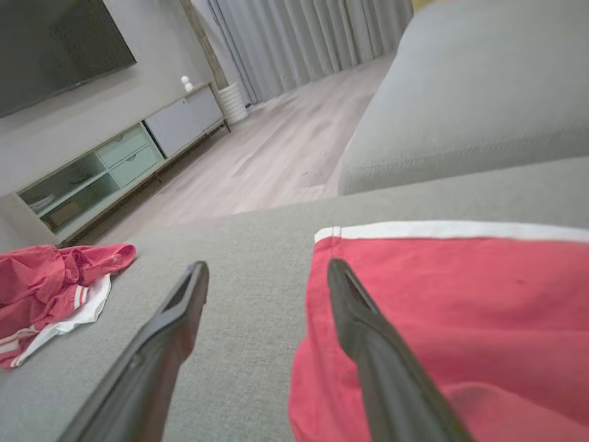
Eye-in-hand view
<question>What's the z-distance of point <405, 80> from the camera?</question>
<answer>73.6 cm.</answer>
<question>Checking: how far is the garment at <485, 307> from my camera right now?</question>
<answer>12.4 cm.</answer>
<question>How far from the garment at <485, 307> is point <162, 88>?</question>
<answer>321.4 cm.</answer>
